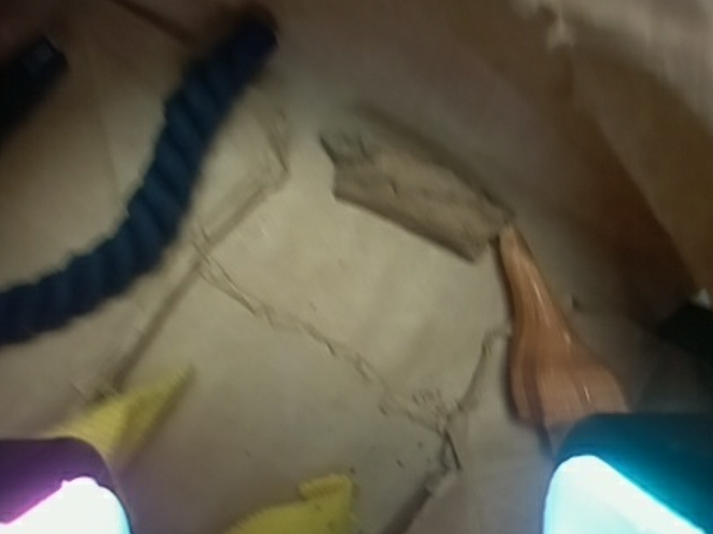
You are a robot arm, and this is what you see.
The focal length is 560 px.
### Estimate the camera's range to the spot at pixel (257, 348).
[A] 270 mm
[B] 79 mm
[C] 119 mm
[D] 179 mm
[D]

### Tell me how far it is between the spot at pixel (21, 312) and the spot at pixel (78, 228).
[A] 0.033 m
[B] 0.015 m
[A]

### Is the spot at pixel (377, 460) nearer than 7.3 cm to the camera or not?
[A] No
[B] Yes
[A]

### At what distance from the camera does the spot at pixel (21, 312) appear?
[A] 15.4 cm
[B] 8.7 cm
[A]

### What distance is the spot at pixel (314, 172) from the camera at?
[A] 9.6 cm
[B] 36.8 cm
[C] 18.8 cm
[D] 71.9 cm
[C]

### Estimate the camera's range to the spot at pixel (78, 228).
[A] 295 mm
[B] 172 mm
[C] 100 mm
[B]

